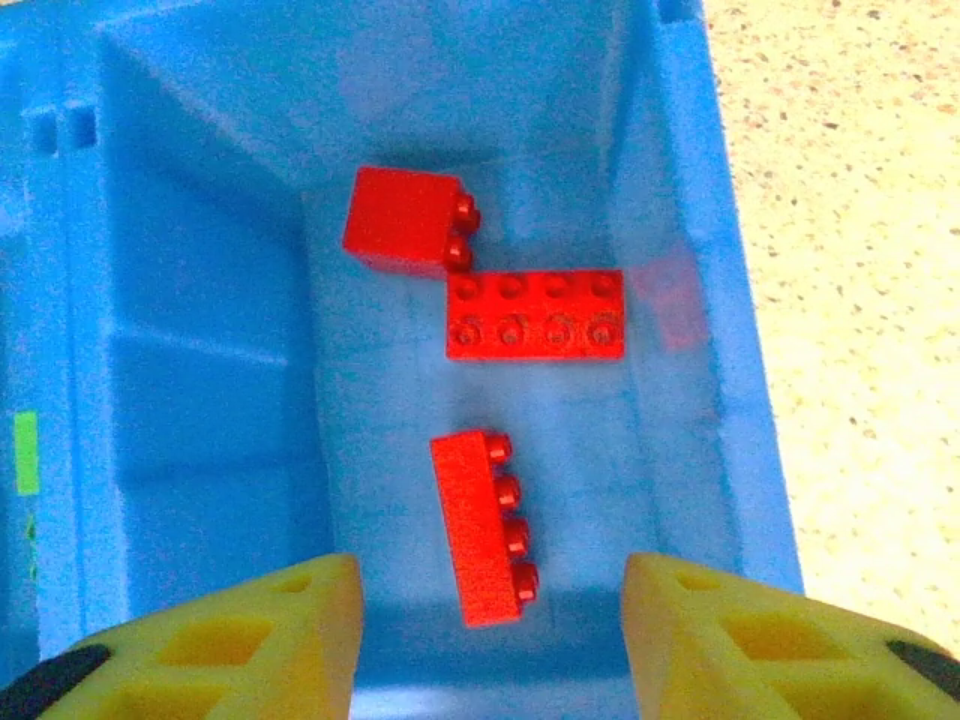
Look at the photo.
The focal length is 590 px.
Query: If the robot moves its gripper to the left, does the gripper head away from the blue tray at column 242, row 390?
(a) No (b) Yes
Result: a
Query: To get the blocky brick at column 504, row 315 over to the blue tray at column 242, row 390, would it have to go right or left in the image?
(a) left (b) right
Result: a
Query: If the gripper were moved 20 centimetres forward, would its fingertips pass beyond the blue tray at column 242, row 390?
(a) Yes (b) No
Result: a
